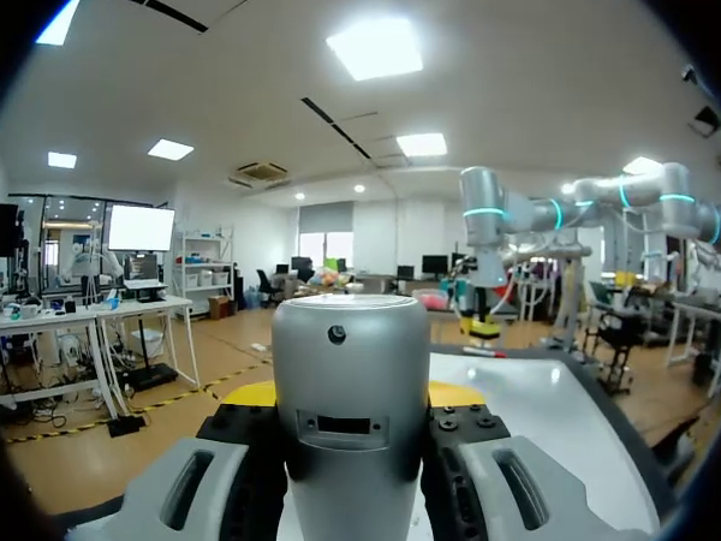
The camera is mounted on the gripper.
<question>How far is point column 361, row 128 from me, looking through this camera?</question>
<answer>106.6 in</answer>
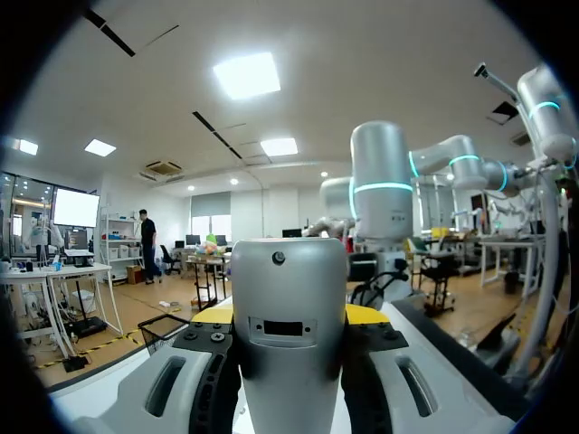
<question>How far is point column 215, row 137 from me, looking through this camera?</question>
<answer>107.7 in</answer>
